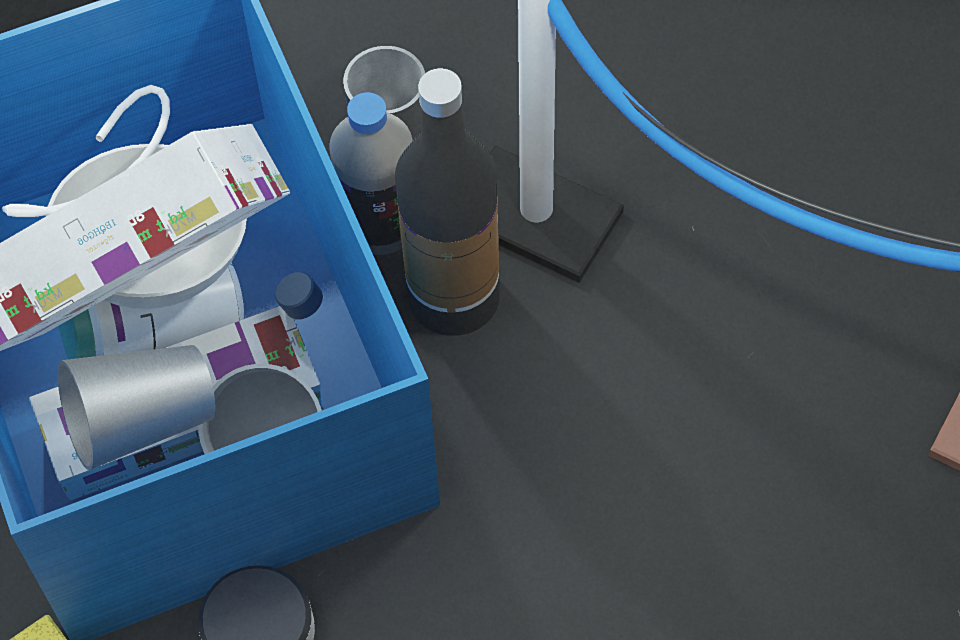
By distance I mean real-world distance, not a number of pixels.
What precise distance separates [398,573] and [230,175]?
1.266ft

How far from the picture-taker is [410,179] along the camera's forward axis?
61.62 inches

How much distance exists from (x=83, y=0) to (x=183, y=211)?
92.6cm

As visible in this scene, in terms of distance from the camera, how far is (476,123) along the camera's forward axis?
183.2cm

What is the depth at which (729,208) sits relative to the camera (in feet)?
5.86

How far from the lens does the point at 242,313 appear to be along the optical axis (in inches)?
65.89

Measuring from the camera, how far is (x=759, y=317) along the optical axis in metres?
1.74

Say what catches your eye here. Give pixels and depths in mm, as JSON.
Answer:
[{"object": "box", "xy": [132, 227], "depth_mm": 1386}, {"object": "cylinder", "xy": [298, 295], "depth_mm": 1634}]

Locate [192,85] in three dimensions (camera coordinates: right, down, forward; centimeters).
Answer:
(-23.8, -19.4, 175.6)

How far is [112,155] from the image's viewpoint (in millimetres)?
1650

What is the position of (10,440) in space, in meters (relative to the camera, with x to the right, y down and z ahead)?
(-0.370, 0.095, 1.676)

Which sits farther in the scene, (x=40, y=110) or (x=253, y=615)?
(x=40, y=110)

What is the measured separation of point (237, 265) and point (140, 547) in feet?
1.08

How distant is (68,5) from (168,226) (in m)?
0.92

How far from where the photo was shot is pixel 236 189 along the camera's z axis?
1400mm

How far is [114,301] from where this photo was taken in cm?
158.0

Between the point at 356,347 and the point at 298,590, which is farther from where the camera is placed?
the point at 356,347
